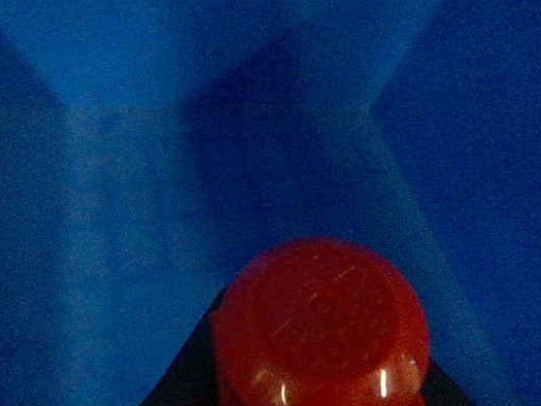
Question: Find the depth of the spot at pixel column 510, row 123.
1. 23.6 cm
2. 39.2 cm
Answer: 1

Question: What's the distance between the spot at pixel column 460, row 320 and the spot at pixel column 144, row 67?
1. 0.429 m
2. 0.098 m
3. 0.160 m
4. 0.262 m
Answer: 4

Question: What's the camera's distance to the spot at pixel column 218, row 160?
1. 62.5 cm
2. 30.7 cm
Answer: 2

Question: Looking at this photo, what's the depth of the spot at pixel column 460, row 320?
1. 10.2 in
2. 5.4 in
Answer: 1

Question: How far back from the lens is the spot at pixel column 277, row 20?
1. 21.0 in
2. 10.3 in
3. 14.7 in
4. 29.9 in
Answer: 2

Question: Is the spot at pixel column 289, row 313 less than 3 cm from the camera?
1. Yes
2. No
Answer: 2

